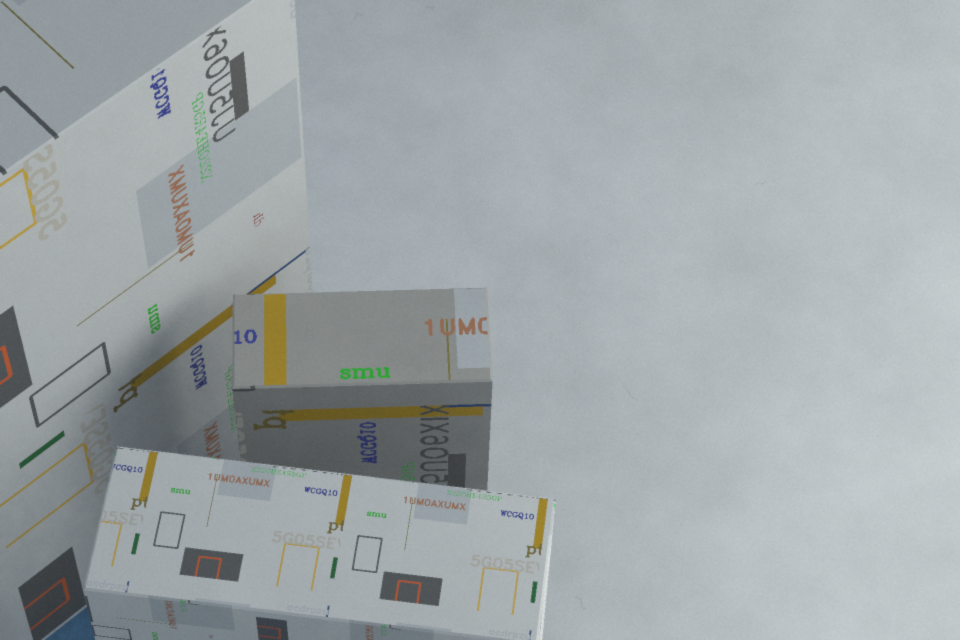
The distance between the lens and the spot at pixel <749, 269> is 118.8cm.
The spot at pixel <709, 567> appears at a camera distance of 110.4cm.
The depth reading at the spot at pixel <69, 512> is 101.8cm.
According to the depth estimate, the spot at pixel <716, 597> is 109.6cm from the camera.
